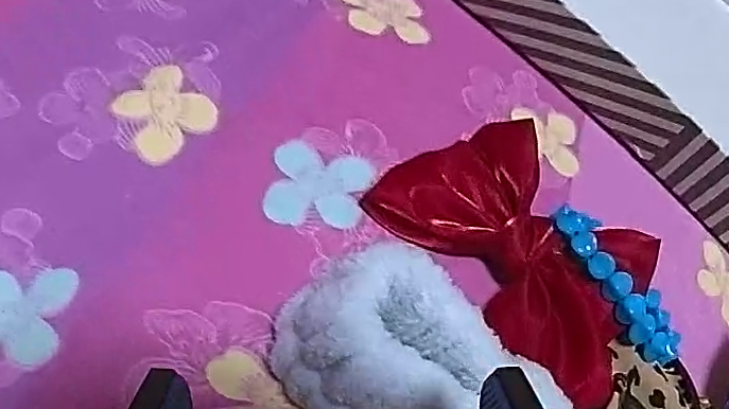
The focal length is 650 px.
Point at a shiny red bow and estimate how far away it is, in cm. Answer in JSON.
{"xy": [464, 198], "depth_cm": 22.3}
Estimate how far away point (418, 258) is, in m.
0.17
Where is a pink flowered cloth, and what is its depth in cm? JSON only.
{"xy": [104, 46], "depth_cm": 23.2}
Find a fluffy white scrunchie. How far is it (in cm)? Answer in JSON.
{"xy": [381, 347], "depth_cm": 15.4}
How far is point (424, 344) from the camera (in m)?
0.17
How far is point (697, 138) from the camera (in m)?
0.25
